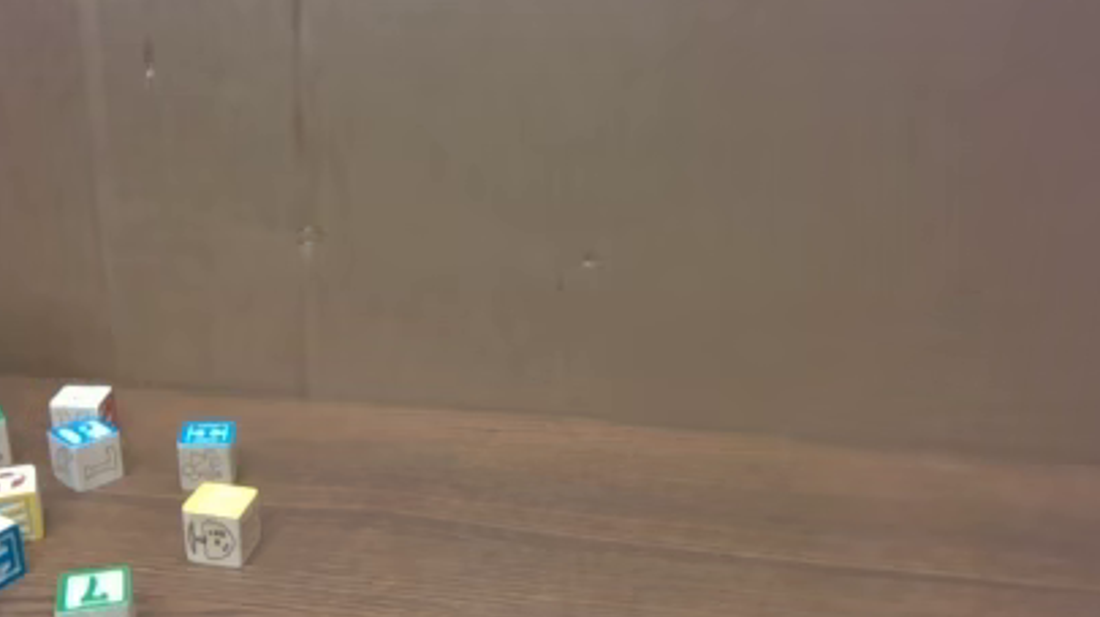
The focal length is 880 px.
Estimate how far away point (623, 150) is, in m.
0.554
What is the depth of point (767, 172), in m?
0.550
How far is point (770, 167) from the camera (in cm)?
54.8
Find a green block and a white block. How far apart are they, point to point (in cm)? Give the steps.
Green block: pixel (93, 585), depth ≈ 37.9 cm
White block: pixel (82, 441), depth ≈ 50.2 cm
Difference in the image plane ≈ 8.2 cm
Depth difference = 50.2 − 37.9 = 12.3 cm
Total distance = √(difference in the image plane² + depth difference²) = √(8.2² + 12.3²) = 14.8 cm
